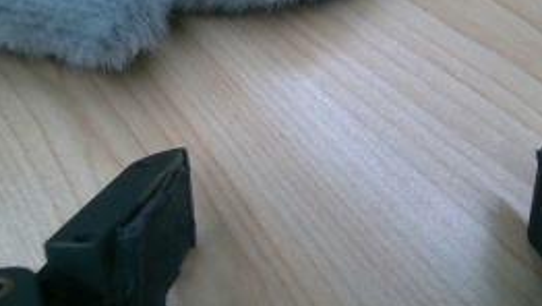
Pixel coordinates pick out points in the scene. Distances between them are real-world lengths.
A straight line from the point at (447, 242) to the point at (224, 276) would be 51 mm long.
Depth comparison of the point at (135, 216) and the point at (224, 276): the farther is the point at (224, 276).
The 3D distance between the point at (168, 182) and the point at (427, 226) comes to 60 mm.
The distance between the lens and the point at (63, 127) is 124 mm.
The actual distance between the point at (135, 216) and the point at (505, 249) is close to 80 mm.
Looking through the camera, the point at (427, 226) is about 103 mm away.
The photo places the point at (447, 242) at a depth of 100 mm.
